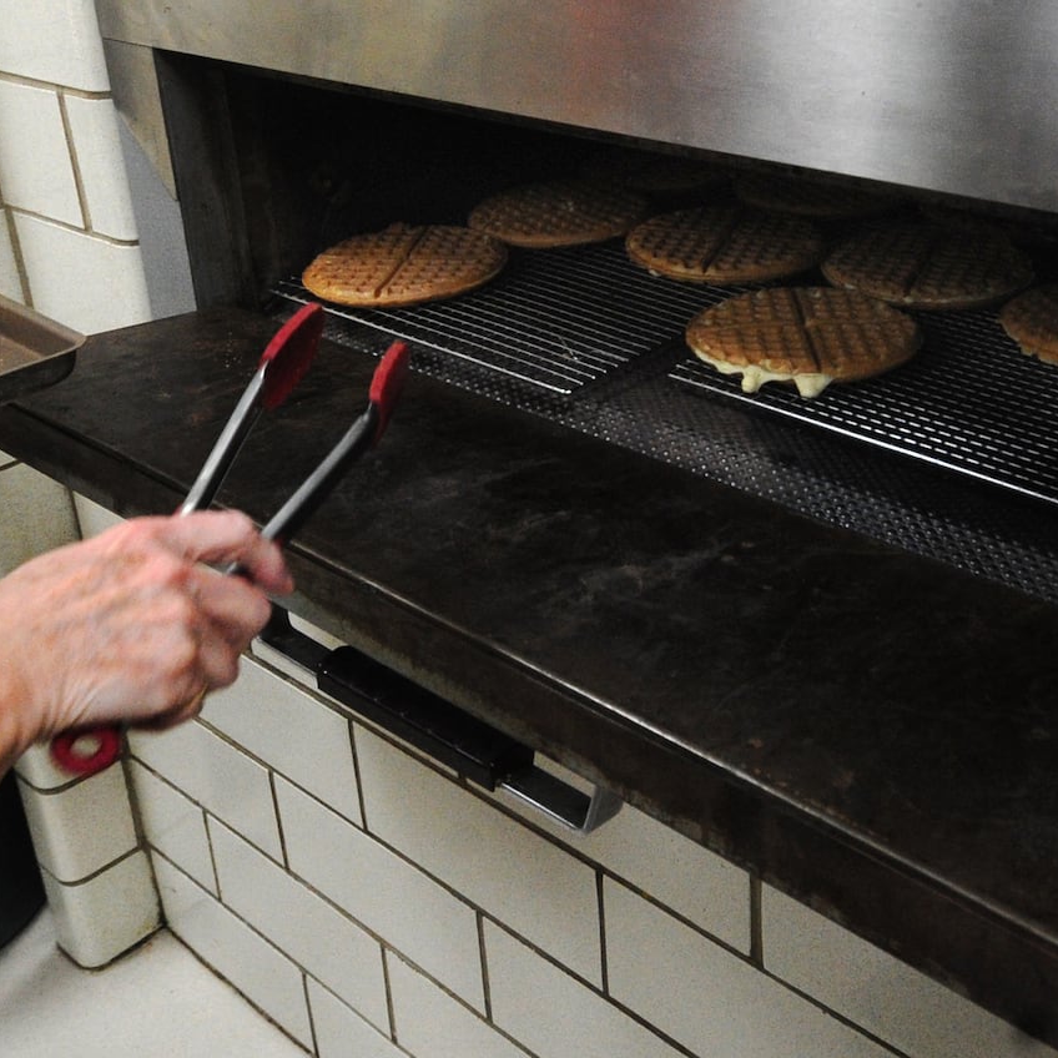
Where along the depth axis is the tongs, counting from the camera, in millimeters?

Approximately 832 mm

